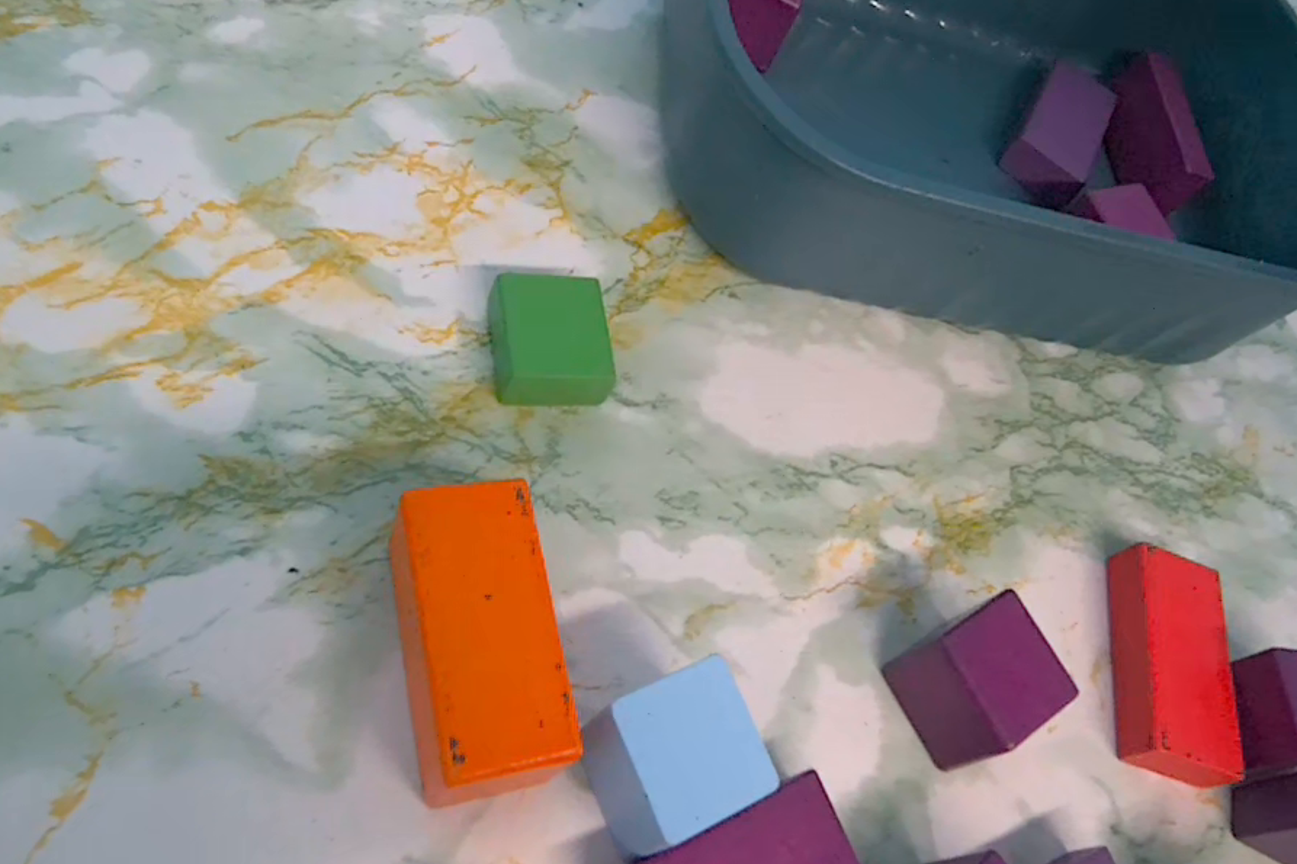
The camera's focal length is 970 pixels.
Estimate the width of the red bar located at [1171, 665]: is it above 0.8 in? Yes
Seen from the wrist camera, is moving the purple cube located at [978, 684] toward the green block located at [552, 344] a move to the right or to the left? left
Is the red bar down or up from the green block located at [552, 344], going by the image? down
The red bar is the target. Which way does the green block located at [552, 344] have to move in the image to reach it, right or left? right
